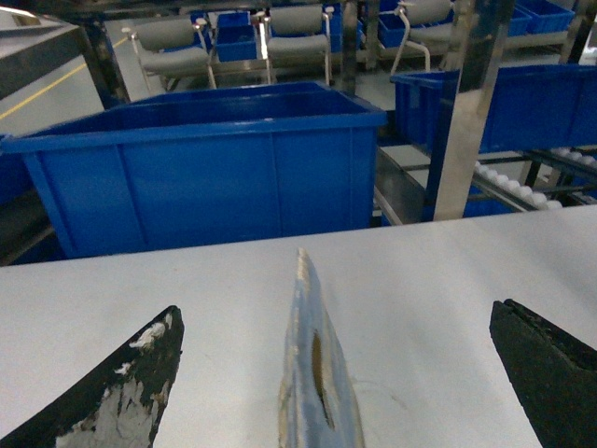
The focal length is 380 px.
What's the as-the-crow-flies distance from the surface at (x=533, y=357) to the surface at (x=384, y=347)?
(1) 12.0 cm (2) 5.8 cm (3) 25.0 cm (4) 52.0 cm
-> (3)
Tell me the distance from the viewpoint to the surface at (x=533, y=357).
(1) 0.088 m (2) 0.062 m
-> (1)
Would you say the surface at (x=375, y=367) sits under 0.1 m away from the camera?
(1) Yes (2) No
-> (2)
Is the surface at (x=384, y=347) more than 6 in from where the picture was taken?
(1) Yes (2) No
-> (1)
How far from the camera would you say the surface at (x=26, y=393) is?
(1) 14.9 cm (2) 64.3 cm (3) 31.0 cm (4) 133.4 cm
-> (3)
